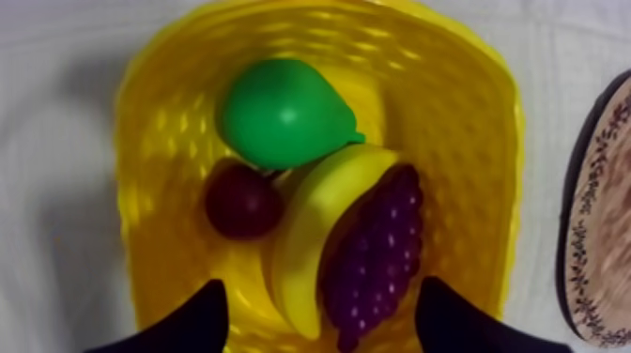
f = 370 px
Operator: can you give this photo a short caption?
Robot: toy fruit in a basket
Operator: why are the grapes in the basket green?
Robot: they're not, they're purple
Operator: What's the distance to the small red fruit seen at x=242, y=201 from the camera position?
Robot: 217mm
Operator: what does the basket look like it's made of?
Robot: it looks like it's made of plastic.
Operator: In this picture, how far from the camera is the yellow basket seen at x=475, y=88?
Robot: 169mm
